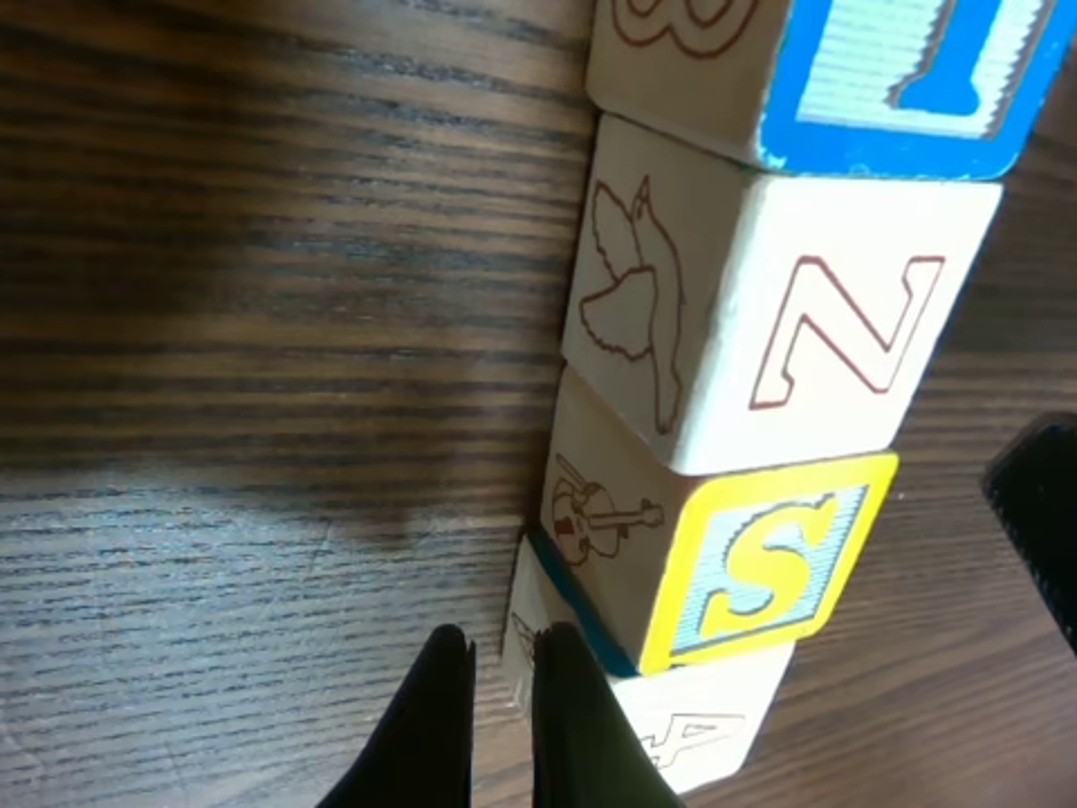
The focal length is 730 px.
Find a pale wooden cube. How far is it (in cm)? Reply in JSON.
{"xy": [768, 283], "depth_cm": 6.4}
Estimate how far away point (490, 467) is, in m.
0.103
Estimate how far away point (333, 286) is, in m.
0.082
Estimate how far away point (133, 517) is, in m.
0.088
